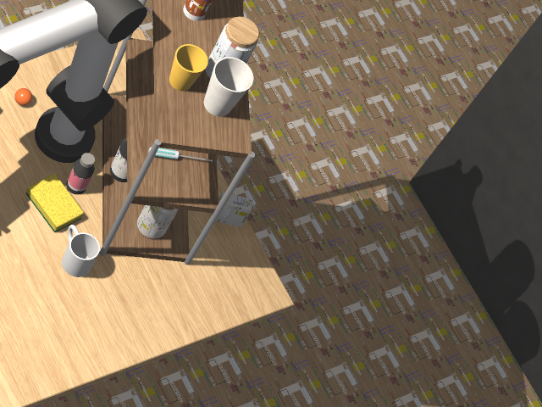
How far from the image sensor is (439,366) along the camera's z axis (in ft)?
15.091

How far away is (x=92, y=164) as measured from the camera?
3.368 metres

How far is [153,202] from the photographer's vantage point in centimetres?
321.4

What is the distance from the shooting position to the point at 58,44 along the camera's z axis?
3.042 metres

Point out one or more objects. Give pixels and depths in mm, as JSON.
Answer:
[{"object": "mug", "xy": [80, 253], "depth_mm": 3370}, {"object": "cup", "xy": [227, 86], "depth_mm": 3100}]

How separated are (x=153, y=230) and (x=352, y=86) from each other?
1.775 metres

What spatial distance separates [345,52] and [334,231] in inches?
27.29

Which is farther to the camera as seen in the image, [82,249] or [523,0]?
[523,0]

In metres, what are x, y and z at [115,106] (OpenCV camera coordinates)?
(-0.359, -0.224, 3.576)

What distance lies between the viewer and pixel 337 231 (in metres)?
4.724

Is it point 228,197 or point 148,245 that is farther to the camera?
point 148,245

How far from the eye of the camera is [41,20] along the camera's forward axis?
9.920 ft

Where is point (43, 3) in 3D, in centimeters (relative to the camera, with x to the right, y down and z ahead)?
(-70.4, -61.7, 479.2)

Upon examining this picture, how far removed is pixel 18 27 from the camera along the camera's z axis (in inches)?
118.95

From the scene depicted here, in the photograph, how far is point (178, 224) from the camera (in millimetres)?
3472

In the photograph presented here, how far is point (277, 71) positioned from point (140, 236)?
1.644 metres

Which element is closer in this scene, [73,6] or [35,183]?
[73,6]

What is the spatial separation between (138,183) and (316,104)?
6.160ft
